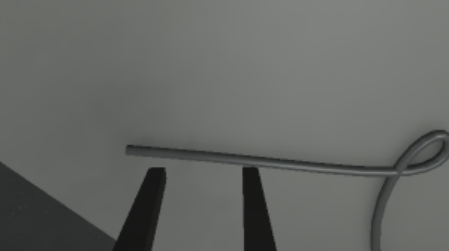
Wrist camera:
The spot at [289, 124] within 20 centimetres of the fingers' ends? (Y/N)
Y

